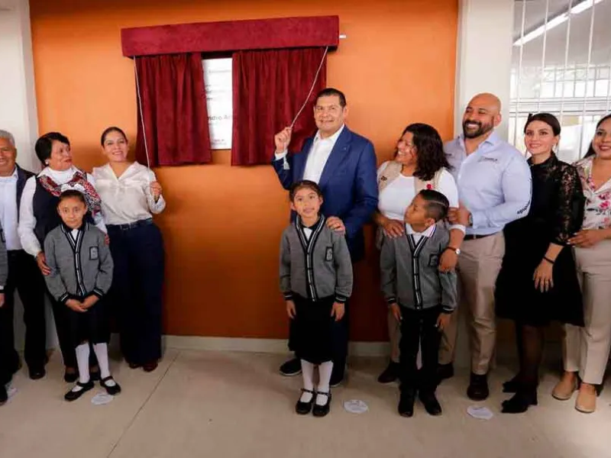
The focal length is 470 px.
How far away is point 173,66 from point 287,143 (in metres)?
0.99

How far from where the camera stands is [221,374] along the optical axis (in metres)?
2.89

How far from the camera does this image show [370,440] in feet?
7.39

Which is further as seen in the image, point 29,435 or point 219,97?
point 219,97

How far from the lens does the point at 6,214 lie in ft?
8.48

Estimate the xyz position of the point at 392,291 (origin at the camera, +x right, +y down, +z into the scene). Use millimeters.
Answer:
(445, 330, 2515)

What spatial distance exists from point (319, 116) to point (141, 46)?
1.29 meters

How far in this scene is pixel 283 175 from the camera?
2762mm

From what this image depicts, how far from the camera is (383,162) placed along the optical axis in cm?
305

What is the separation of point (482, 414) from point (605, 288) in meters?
0.89

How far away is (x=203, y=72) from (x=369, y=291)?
5.93 feet

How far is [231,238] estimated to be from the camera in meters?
3.17

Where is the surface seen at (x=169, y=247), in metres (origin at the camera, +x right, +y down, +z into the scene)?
(-0.96, 0.13, 3.19)

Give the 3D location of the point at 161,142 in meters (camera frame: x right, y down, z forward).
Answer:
(-0.95, -0.57, 2.99)

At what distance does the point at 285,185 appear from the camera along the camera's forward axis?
2.79 metres

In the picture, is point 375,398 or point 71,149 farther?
point 71,149

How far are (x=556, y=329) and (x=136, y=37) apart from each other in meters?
3.34

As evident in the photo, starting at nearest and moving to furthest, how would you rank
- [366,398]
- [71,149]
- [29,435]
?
[29,435] < [366,398] < [71,149]

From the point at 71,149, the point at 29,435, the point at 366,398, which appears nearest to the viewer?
the point at 29,435

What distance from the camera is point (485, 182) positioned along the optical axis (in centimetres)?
256

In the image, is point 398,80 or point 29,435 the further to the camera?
point 398,80

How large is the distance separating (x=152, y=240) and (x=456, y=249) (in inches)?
68.5

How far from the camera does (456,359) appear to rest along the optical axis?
3.08 m
